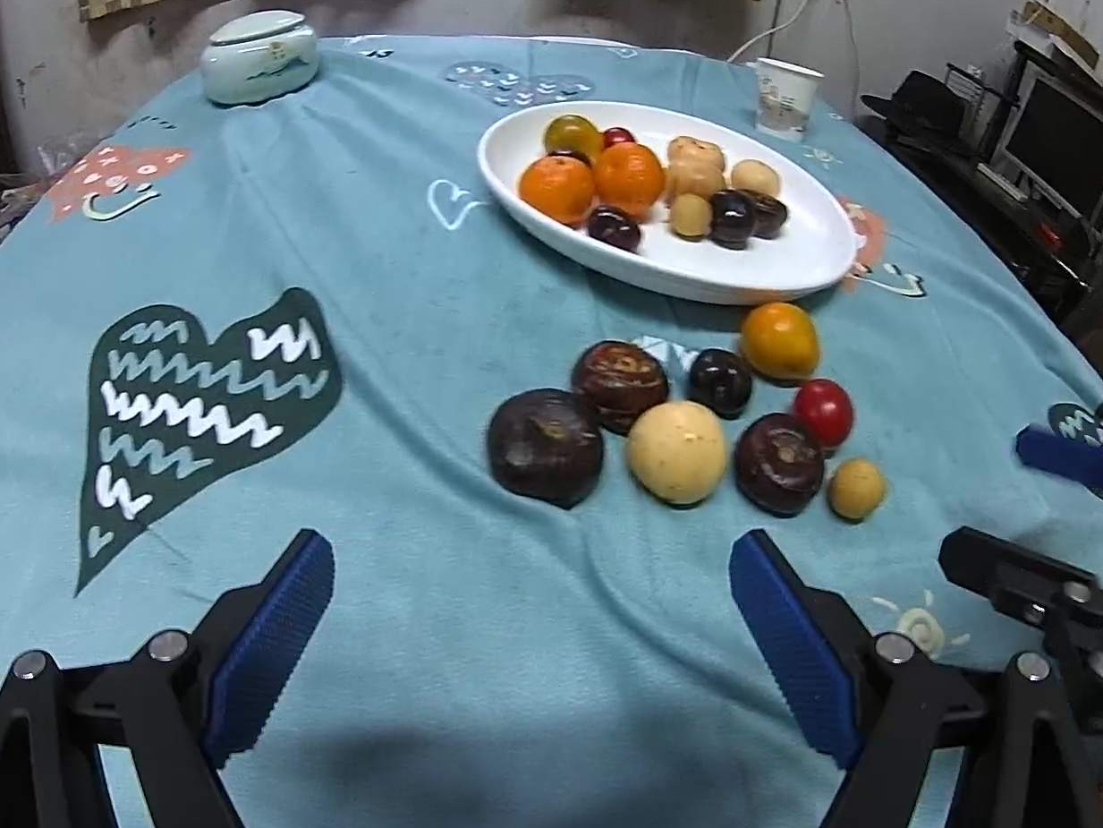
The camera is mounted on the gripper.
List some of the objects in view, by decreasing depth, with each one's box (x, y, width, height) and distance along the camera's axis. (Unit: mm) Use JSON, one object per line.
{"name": "white paper cup", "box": [753, 58, 70, 83], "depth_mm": 458}
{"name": "white ceramic jar", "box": [200, 10, 119, 95], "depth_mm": 434}
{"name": "round yellow fruit", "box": [668, 136, 59, 38], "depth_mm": 360}
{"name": "round yellow fruit", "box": [730, 159, 52, 41], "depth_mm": 353}
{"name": "white oval plate", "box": [479, 102, 378, 203], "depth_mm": 325}
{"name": "dark round plum", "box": [742, 191, 47, 48], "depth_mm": 324}
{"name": "dark round plum", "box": [709, 190, 46, 60], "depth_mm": 309}
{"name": "dark round plum", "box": [586, 206, 56, 46], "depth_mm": 281}
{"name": "round yellow fruit", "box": [741, 302, 79, 80], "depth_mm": 236}
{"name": "dark round plum", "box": [688, 349, 65, 71], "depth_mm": 226}
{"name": "dark round plum", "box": [572, 341, 97, 94], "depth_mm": 217}
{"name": "red cherry tomato", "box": [792, 379, 62, 69], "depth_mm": 212}
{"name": "dark round plum", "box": [734, 414, 91, 102], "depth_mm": 197}
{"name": "dark round plum", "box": [487, 388, 118, 121], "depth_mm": 190}
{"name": "round yellow fruit", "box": [827, 458, 60, 64], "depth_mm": 190}
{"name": "round yellow fruit", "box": [626, 401, 102, 106], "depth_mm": 186}

